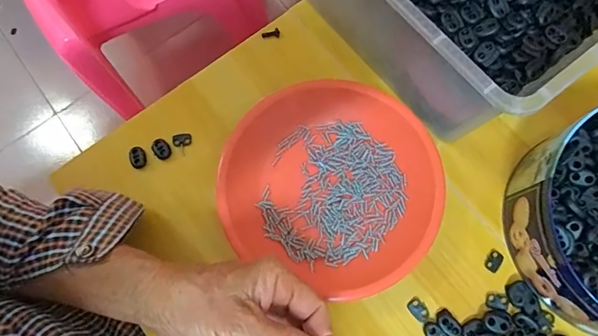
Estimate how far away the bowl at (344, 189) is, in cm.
37.5
